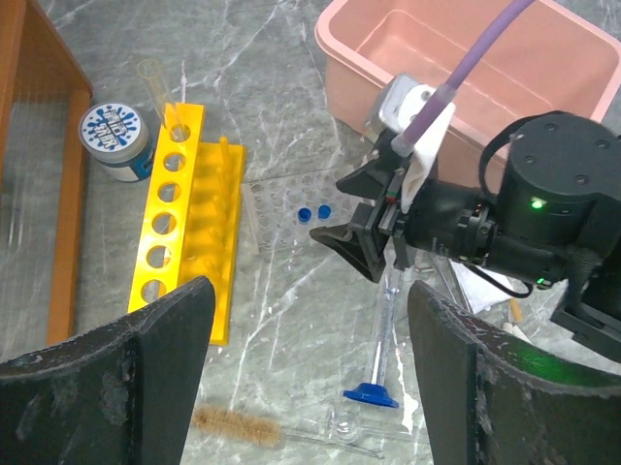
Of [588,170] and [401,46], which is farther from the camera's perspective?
[401,46]

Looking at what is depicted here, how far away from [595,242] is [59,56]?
52.1 cm

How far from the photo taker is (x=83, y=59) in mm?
548

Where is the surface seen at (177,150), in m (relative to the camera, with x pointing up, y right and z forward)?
(0.081, -0.131, 0.418)

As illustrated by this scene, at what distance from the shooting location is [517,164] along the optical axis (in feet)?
0.733

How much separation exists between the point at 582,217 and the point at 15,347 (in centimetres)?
51.1

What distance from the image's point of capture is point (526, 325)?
1.578 ft

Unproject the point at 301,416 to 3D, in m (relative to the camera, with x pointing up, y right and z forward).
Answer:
(-0.192, -0.009, 0.435)

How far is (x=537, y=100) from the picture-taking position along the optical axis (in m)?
0.537

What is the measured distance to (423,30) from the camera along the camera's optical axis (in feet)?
1.842

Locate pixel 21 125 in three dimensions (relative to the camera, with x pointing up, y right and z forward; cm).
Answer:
(12.8, -34.5, 51.1)

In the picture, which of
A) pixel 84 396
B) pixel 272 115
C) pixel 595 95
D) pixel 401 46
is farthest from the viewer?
pixel 401 46

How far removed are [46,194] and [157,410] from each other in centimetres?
47.6

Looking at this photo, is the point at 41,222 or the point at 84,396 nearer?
the point at 84,396

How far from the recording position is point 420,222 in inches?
12.06

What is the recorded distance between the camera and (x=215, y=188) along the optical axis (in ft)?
1.608

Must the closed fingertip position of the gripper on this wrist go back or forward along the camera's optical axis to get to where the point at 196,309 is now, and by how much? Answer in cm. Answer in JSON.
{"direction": "back", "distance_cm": 2.1}

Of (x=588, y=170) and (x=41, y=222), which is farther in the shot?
(x=41, y=222)

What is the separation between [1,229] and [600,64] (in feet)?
2.258

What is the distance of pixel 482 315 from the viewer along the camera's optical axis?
0.482 metres

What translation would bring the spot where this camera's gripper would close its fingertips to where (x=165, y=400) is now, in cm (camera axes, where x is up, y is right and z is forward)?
(-2.4, -3.7, -4.4)

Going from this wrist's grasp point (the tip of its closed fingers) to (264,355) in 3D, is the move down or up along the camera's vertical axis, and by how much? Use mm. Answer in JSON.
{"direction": "down", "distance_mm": 113}

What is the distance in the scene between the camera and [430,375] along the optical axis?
0.113m

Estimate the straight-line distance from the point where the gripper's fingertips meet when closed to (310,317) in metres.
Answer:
0.327

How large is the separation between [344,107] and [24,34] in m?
0.334

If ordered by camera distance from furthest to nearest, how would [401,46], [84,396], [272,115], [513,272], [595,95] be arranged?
[401,46]
[272,115]
[595,95]
[513,272]
[84,396]

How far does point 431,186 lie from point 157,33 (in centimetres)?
45.7
